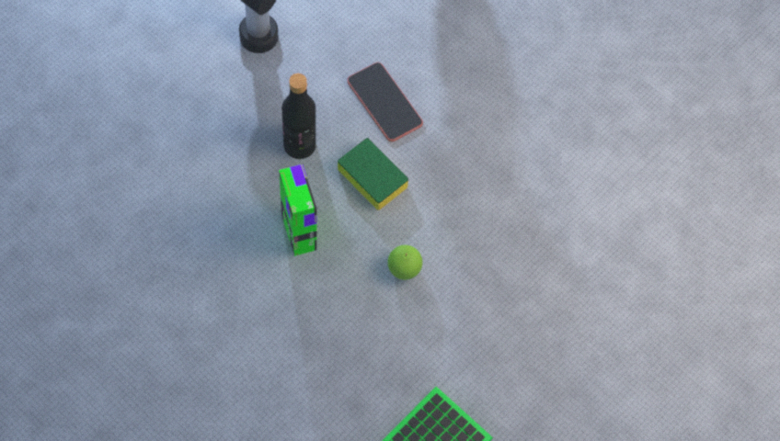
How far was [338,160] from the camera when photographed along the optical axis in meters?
2.606

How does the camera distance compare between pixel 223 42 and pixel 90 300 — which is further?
pixel 223 42

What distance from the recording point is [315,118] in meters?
2.545

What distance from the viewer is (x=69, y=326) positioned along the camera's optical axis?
2487 millimetres

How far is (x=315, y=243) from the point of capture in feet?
8.325

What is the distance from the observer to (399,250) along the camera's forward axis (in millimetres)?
2516

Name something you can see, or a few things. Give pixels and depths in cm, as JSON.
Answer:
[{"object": "sponge", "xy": [372, 174], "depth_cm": 259.7}, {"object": "phone", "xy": [384, 102], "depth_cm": 269.2}]

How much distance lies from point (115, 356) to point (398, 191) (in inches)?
22.77

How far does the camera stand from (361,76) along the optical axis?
2713 mm

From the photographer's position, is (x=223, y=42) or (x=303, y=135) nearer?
(x=303, y=135)

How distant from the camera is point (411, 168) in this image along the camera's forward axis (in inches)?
104.14

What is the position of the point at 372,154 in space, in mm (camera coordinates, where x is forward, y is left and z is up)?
(2614, 31, 119)

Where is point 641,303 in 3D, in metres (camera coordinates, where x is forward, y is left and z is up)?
(2.552, -0.444, -0.147)

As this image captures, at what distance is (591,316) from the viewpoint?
2.538m

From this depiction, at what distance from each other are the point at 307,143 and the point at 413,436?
1.850 ft

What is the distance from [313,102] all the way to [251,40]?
25.6 cm

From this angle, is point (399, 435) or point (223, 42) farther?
point (223, 42)

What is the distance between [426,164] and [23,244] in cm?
73.4
